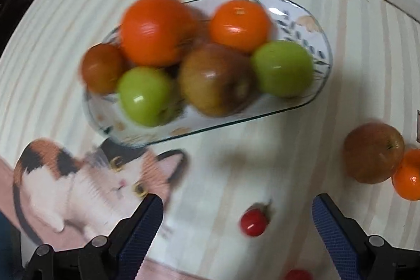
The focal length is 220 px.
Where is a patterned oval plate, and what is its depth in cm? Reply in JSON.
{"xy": [321, 50], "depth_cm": 21.9}
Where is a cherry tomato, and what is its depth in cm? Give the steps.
Position in the image: (253, 222)
Endpoints: (243, 233), (264, 212)
Apparent size = sqrt((264 - 243)^2 + (233 - 212)^2) = 30 px
Real size: about 2.7 cm
Distance from the camera = focal length * real size / apparent size = 220 * 2.7 / 30 = 19.8 cm
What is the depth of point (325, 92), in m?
0.236
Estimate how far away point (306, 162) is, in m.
0.221
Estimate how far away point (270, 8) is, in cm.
23.5
